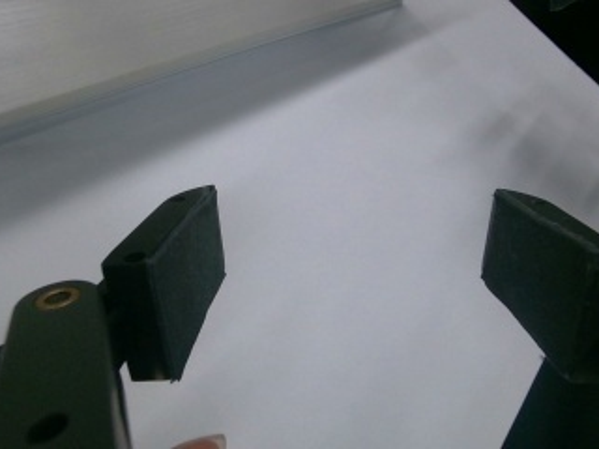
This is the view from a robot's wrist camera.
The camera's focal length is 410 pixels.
depth margin the spot at (347, 266) over the spot at (188, 369): 2 inches
distance camera to the spot at (294, 161): 10 inches
depth to the spot at (409, 167): 12 inches
far object the spot at (176, 339) vs the spot at (242, 335): the spot at (242, 335)
camera depth of the spot at (489, 118): 14 inches
d(the spot at (347, 266), the spot at (242, 335)): 3 inches
